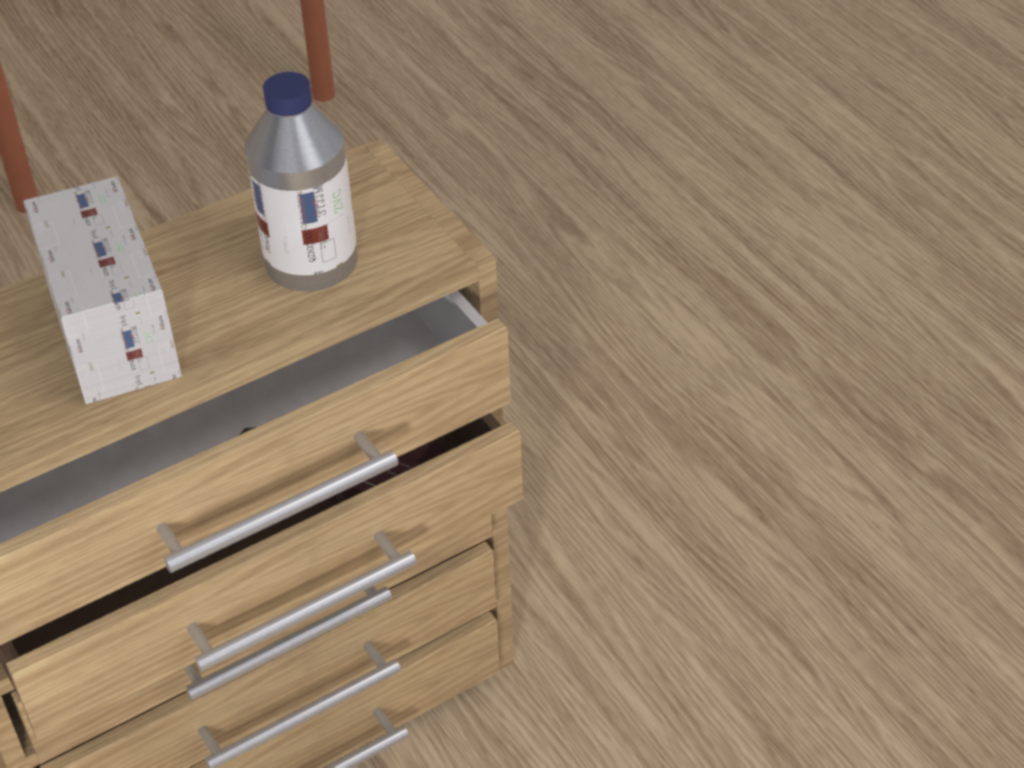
(1) Is the box @ [103, 289] out past 0.5 metres from the camera?
Solution: Yes.
(2) For this photo, is the bottle @ [301, 189] or the spot at pixel [817, 761] closer to the camera? Answer in a sentence.
Solution: The bottle @ [301, 189] is closer.
(3) The spot at pixel [421, 680] — depth? Tell me briefly.
Solution: 1.48 metres, roughly.
(4) Estimate the camera's range to the spot at pixel [359, 429]. Tell me briefly.
Solution: 1.18 metres from the camera.
